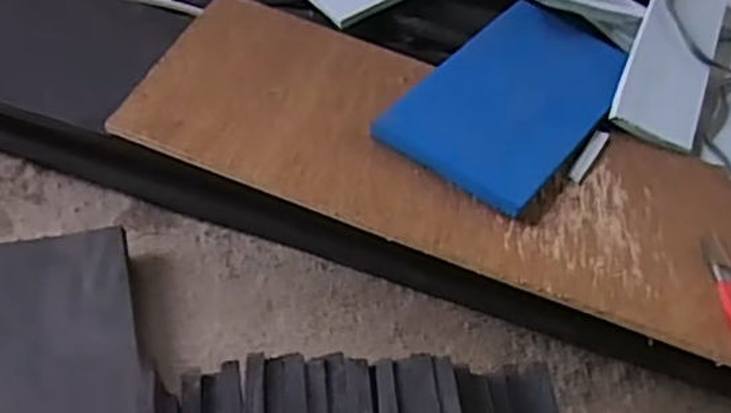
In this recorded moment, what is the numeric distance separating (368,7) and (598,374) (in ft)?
1.415

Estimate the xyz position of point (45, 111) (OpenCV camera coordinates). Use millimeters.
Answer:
(-278, -81, 672)

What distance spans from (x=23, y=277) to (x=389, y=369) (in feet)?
1.105

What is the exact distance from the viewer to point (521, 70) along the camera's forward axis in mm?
773

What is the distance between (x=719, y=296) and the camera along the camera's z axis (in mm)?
615

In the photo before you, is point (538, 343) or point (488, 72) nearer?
point (538, 343)

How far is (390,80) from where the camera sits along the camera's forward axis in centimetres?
75.1

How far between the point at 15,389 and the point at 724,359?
0.525 metres

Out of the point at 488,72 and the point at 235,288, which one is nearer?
the point at 235,288

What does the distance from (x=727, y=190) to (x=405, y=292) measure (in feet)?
0.992

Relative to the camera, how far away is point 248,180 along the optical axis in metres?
0.635

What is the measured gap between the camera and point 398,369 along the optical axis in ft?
1.438

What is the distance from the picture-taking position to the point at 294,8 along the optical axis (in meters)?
0.821

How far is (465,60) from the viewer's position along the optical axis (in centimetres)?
76.1

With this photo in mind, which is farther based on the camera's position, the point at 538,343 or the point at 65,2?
the point at 65,2

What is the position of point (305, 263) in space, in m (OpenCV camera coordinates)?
(-0.054, 0.052, 0.680)

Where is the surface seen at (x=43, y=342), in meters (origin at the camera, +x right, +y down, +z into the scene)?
(-0.247, 0.104, 0.578)

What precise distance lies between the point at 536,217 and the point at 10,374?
43.2 centimetres

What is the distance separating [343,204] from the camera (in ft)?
2.069

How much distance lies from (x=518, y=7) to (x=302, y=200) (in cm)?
36.5

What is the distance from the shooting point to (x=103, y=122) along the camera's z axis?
2.160ft
